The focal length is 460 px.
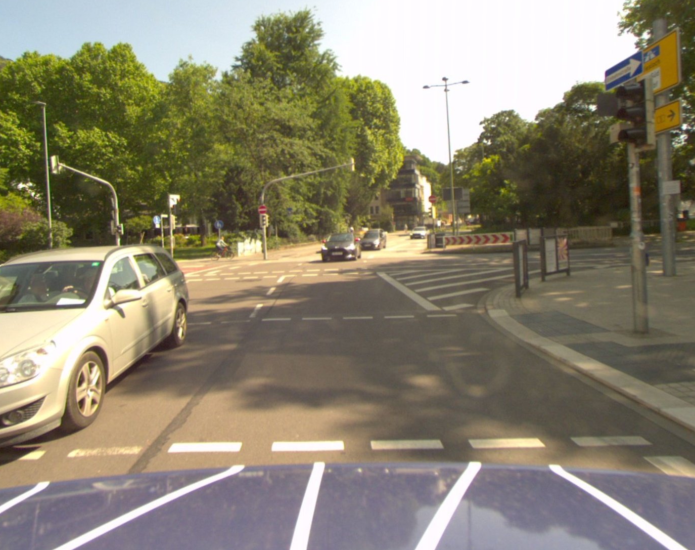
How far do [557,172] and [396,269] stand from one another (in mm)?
23361

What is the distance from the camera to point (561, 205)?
3371 cm

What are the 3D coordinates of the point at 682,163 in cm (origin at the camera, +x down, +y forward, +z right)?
(-760, 3196, 2244)

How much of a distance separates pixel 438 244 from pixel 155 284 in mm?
24359

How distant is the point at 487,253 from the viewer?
25.7 meters

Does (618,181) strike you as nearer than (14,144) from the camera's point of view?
Yes

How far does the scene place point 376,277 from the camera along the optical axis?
15.6 m

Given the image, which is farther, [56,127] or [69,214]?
[69,214]

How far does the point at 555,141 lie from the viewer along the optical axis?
34.8m

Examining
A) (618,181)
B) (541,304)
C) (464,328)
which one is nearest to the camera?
(464,328)

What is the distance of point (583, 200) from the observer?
35.5 meters

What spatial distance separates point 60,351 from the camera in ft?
11.9

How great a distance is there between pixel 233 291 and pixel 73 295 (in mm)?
7749

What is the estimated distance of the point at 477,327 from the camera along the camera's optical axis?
311 inches

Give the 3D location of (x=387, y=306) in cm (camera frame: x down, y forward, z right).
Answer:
(65, 1010, 84)

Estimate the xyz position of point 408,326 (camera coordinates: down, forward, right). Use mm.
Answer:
(856, 8111, 1010)

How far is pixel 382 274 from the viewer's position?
53.5ft

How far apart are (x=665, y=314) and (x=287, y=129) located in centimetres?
5271

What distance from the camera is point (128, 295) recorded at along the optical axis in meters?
5.89

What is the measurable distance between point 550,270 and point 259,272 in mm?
11069

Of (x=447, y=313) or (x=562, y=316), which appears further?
(x=447, y=313)

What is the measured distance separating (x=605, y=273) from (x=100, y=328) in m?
14.6

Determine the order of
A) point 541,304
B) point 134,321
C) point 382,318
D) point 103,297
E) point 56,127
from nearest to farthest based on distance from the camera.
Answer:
point 103,297
point 134,321
point 382,318
point 541,304
point 56,127
